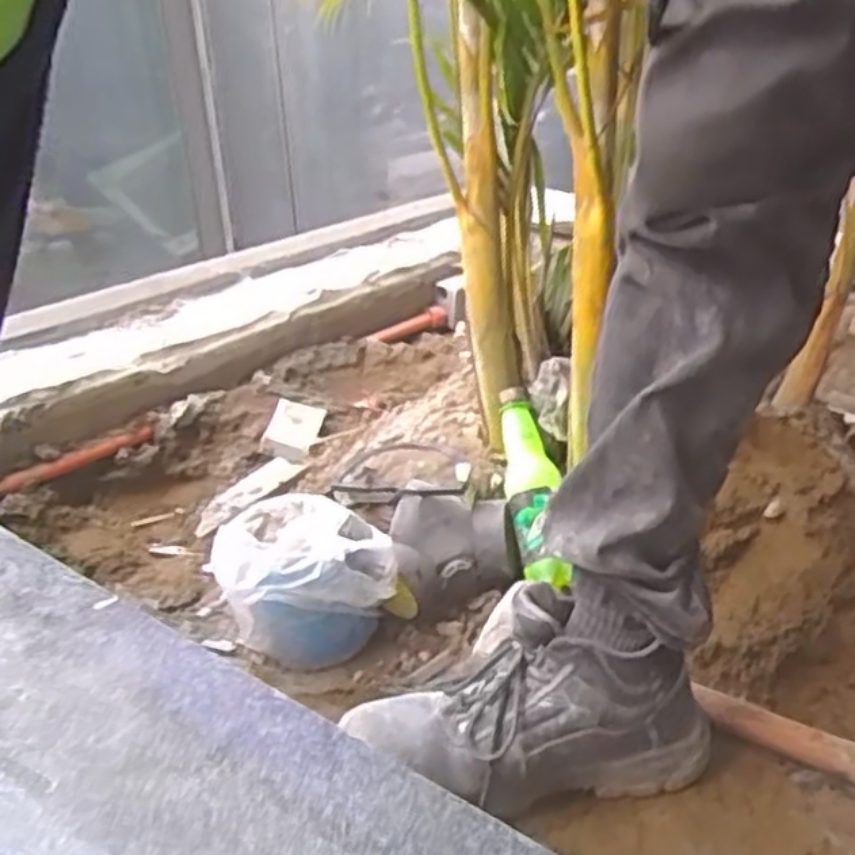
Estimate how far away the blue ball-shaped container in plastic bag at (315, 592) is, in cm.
83.6
